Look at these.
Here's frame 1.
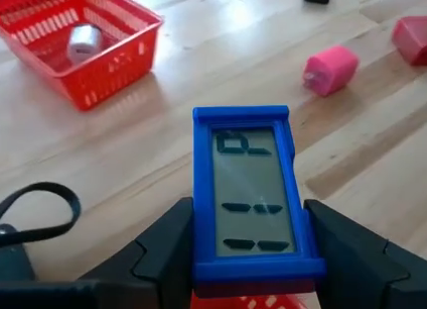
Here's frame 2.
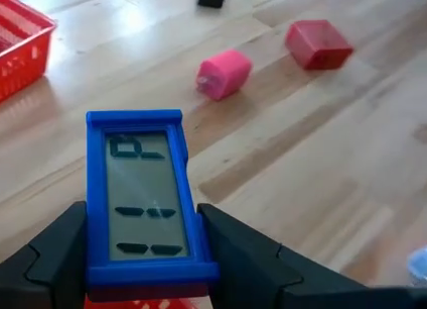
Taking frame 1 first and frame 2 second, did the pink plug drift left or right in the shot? Left.
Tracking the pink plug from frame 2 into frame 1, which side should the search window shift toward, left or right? Right.
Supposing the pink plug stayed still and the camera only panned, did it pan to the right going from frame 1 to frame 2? Yes.
